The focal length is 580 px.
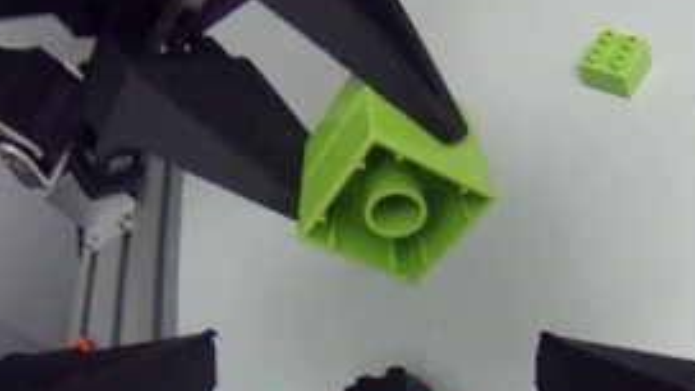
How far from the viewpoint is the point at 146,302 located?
1.228 feet

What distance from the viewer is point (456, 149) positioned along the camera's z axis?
126 millimetres

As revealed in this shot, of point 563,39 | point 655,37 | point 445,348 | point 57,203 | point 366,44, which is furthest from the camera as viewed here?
point 57,203

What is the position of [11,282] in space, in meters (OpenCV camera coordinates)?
(-0.828, 0.210, 1.249)

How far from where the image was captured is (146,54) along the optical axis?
15.7 centimetres

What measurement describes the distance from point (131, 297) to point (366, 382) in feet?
0.639

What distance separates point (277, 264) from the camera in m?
0.370

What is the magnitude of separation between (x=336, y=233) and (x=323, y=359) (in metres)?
0.200

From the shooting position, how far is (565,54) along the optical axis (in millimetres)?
342

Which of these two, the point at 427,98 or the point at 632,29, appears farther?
the point at 632,29

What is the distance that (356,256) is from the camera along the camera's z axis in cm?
12.9

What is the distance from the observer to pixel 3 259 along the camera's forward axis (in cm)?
123.4

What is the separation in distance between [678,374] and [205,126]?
0.380ft

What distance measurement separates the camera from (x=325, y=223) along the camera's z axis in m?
0.129

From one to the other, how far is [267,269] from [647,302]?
233mm

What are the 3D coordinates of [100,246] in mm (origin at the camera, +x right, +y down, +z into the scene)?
(-193, 39, 426)

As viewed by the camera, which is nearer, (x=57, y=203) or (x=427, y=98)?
(x=427, y=98)

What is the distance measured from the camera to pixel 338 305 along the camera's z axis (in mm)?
327

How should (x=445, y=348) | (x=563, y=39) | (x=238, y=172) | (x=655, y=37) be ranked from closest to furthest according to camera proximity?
(x=238, y=172) → (x=445, y=348) → (x=655, y=37) → (x=563, y=39)

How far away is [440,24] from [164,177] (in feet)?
0.833

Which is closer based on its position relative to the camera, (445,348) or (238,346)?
(445,348)

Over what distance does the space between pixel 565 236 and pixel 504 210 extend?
0.128 feet

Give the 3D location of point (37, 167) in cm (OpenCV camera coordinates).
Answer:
(-22.5, -2.0, 37.9)
